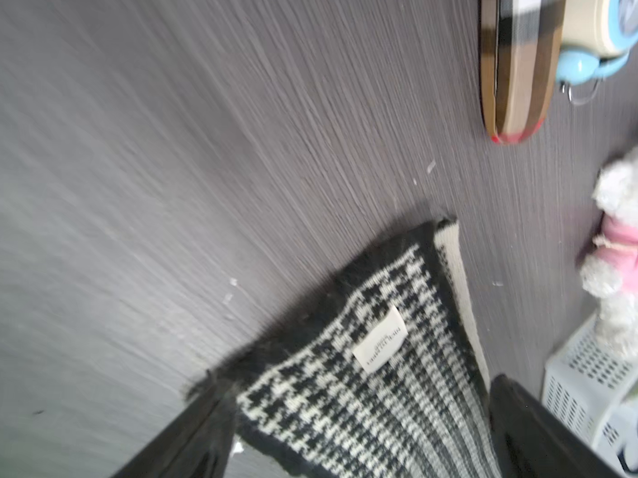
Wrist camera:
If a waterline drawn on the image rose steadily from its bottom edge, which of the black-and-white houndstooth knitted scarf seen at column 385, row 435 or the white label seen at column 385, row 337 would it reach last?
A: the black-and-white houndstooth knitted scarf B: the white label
B
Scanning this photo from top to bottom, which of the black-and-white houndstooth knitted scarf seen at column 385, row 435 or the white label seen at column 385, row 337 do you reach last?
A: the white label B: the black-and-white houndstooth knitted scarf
B
